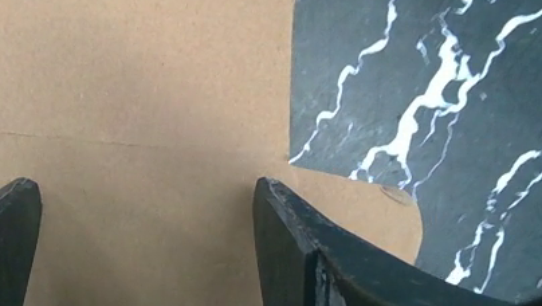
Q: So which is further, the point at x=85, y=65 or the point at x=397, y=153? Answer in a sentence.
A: I think the point at x=397, y=153.
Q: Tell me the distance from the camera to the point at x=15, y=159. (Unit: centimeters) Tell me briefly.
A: About 16.1 centimetres.
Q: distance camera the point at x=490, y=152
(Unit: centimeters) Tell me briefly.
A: Roughly 29.6 centimetres.
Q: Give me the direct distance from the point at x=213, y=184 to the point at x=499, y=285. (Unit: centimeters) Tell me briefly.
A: Just about 18.5 centimetres.
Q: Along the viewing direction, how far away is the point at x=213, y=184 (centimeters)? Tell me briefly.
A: Around 17.2 centimetres.
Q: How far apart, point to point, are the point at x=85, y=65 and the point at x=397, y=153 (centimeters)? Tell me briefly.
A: ~16.9 centimetres
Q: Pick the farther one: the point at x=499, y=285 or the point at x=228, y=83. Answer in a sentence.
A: The point at x=499, y=285 sits farther back.
